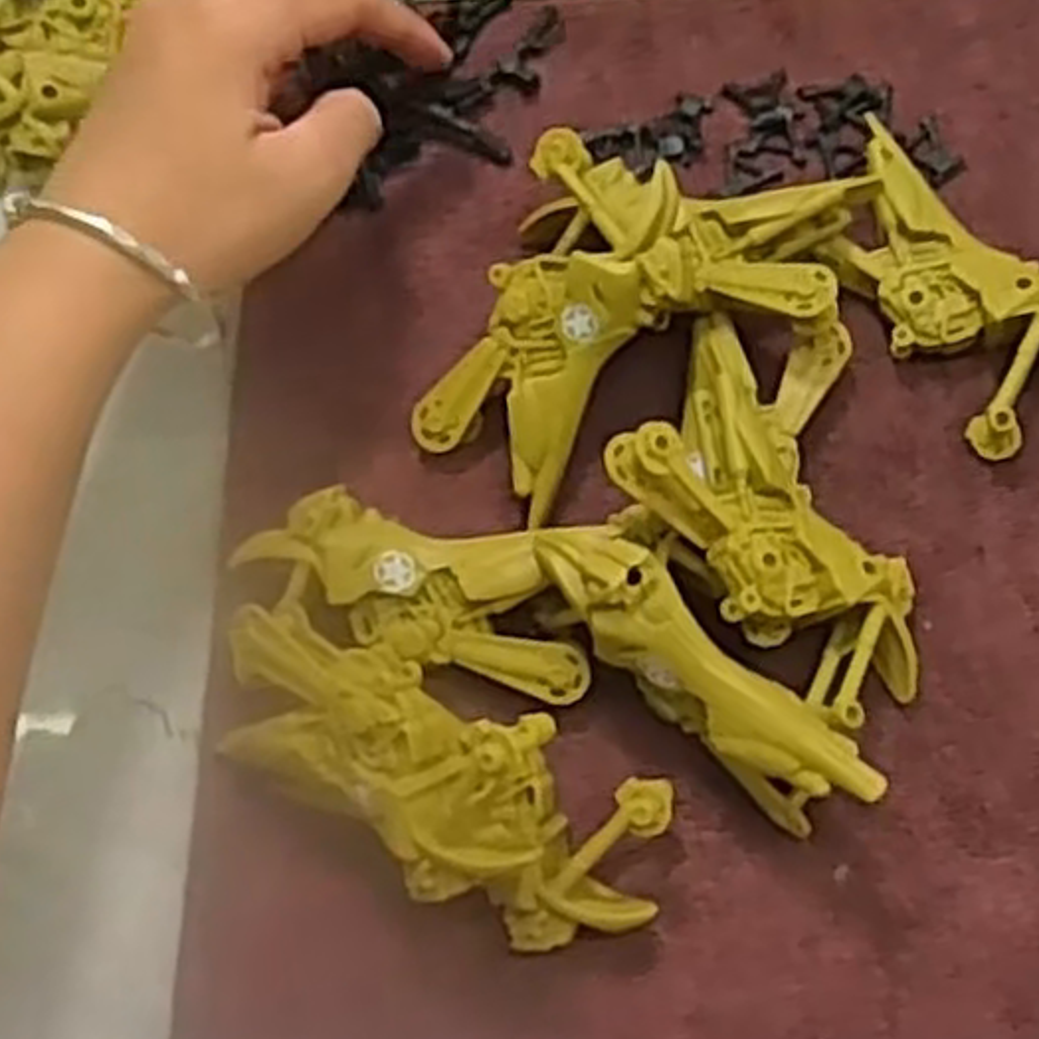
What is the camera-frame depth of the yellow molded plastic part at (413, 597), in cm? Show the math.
Opposite edges: (232, 555), (591, 666)
Real size parallel to the image plane ≈ 10.2 cm
Size in pixels = √((591 - 232)² + (666 - 555)²) = 376 px
Focal length ≈ 1390 px
Distance = focal length · real size / size in pixels = 1390 · 10.2 / 376 = 37.7 cm
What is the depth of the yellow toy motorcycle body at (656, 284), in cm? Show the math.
Opposite edges: (431, 386), (831, 386)
Real size parallel to the image plane ≈ 11.4 cm
Size in pixels = 831 - 431 = 400 px
Distance = focal length · real size / size in pixels = 1390 · 11.4 / 400 = 39.6 cm
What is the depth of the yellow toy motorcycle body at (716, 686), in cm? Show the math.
Opposite edges: (546, 530), (828, 795)
Real size parallel to the image plane ≈ 10.1 cm
Size in pixels = √((828 - 546)² + (795 - 530)²) = 387 px
Distance = focal length · real size / size in pixels = 1390 · 10.1 / 387 = 36.3 cm
